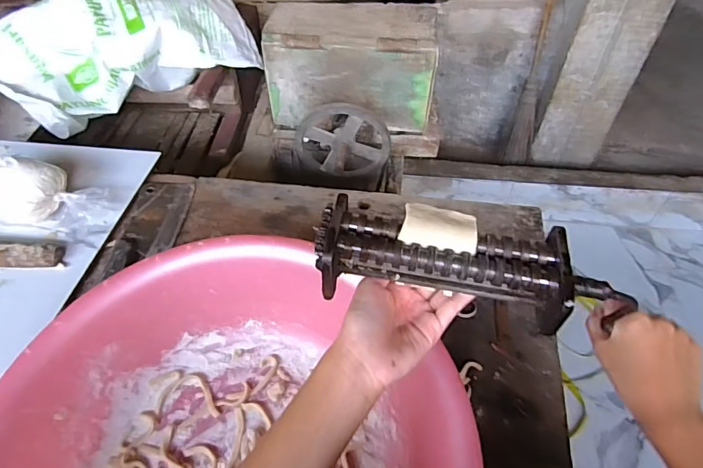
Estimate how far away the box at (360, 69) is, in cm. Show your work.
Endpoints: (263, 64), (438, 64)
True size ≈ 38.1 cm
Size in the image = 438 - 263 = 175 px
Focal length ≈ 480 px
Distance = focal length × true size / size in the image = 480 × 38.1 / 175 = 104.5 cm
